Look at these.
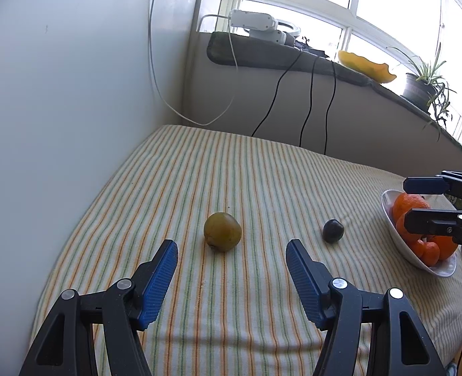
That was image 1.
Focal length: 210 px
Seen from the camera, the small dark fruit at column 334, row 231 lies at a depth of 0.202 metres.
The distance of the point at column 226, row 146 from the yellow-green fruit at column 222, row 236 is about 0.194 metres.
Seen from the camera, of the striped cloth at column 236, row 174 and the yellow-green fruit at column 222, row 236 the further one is the striped cloth.
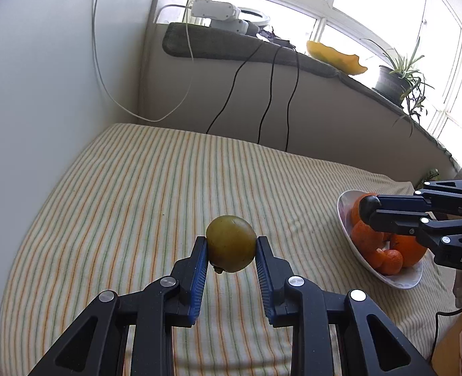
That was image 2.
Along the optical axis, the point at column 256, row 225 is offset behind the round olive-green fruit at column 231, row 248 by 0.122 metres.
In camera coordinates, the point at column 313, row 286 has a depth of 0.073 metres.
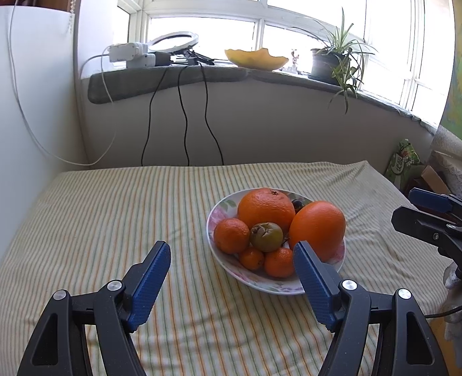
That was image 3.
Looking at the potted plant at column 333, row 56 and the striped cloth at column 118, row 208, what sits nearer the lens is the striped cloth.
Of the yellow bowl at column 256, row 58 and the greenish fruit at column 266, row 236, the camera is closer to the greenish fruit.
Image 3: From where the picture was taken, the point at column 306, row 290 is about 0.088 metres away.
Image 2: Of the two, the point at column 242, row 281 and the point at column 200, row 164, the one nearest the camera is the point at column 242, row 281.
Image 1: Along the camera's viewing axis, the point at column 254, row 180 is 0.271 metres out.
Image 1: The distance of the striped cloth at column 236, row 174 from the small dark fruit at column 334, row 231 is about 0.143 metres.
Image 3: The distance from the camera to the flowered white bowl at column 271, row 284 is 0.189 metres.
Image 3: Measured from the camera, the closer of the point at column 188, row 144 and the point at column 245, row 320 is the point at column 245, row 320.
